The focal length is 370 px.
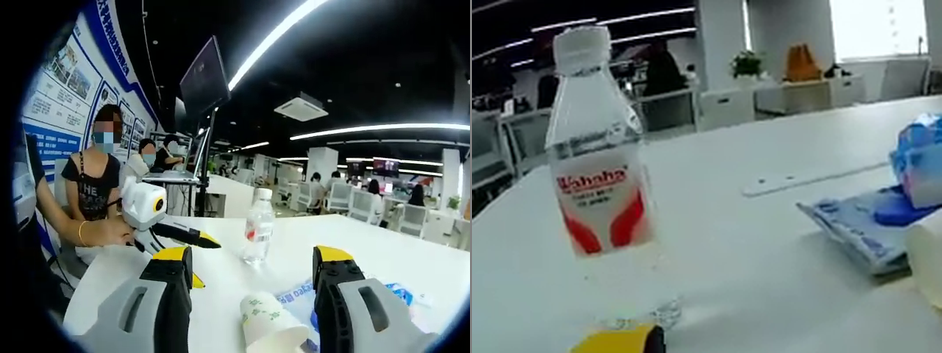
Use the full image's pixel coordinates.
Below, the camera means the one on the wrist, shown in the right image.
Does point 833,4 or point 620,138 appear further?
point 833,4

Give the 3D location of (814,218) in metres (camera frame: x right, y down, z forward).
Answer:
(0.084, 0.034, 0.285)

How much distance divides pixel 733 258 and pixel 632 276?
121mm

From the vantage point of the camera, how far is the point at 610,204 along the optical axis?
185mm

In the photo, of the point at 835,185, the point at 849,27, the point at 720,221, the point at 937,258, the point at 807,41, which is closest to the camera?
the point at 937,258

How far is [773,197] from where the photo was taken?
0.421m

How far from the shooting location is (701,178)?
1.847 ft

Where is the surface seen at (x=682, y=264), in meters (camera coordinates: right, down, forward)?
(-0.023, 0.073, 0.309)

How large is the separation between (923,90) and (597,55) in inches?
106.33

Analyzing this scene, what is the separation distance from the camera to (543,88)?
103.59 inches

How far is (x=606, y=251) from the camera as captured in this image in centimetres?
18.9

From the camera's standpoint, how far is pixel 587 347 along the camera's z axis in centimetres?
9.7

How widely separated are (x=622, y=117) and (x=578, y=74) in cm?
3.3

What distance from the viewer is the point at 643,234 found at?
7.66 inches

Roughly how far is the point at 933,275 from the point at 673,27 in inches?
246.16

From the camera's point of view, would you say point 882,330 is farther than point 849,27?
No

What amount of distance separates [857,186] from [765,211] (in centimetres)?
11.2

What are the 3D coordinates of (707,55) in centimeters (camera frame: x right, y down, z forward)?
(-6.5, -189.2, 573.7)

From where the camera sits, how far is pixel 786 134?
798 mm

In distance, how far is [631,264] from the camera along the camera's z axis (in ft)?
0.639

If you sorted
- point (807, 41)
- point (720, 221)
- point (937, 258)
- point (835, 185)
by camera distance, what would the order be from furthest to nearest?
point (807, 41)
point (835, 185)
point (720, 221)
point (937, 258)

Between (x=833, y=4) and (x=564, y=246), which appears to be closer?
(x=564, y=246)

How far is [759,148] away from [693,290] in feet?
1.522
